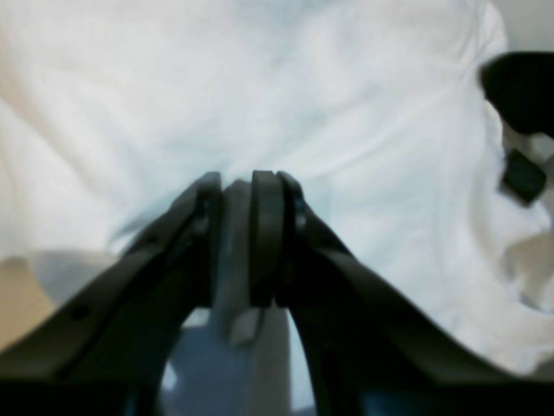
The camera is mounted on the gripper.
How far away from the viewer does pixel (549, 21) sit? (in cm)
25.6 cm
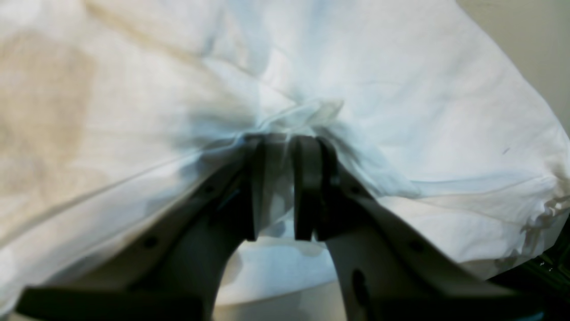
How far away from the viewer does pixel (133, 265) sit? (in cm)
5.5 cm
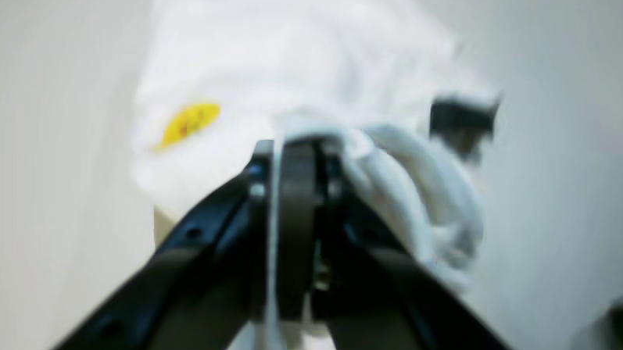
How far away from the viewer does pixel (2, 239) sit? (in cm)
24.5 cm
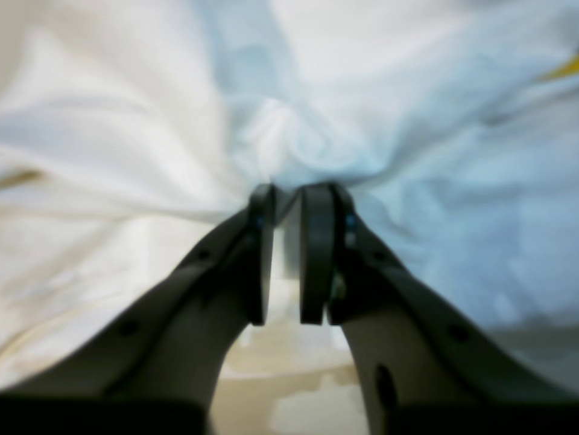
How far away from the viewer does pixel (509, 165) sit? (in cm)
11.8 cm
